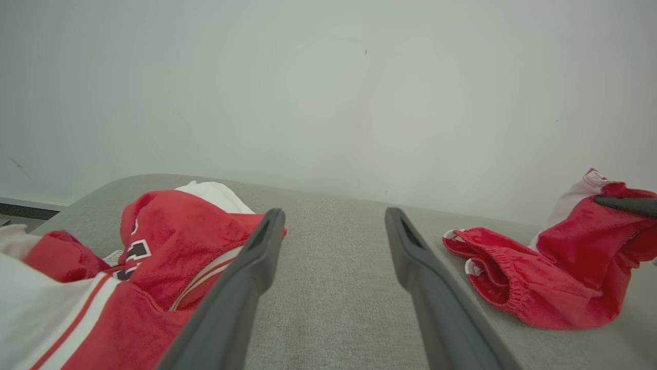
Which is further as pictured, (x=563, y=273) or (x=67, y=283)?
(x=563, y=273)

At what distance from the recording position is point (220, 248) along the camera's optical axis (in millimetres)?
196

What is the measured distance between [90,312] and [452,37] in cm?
73.9

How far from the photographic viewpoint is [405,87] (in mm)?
600

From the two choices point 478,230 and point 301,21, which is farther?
point 301,21

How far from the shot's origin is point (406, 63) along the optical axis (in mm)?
578

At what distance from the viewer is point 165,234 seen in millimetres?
174

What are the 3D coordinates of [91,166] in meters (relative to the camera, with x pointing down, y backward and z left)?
(-0.080, -0.633, 0.625)

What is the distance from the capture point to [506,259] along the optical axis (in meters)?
0.252

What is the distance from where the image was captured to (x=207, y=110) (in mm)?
587

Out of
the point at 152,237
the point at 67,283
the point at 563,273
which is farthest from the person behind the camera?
the point at 563,273

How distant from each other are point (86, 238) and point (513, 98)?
0.879m

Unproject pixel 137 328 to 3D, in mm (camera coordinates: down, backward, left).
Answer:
(75, -137, 108)

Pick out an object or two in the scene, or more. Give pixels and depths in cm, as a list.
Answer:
- shorts (539, 277): 23.6 cm
- jersey (154, 241): 17.5 cm

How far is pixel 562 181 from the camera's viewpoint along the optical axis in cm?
75.1

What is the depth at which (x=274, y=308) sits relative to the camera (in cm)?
21.8

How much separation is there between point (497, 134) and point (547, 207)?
340 mm

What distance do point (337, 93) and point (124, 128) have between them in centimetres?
52.6
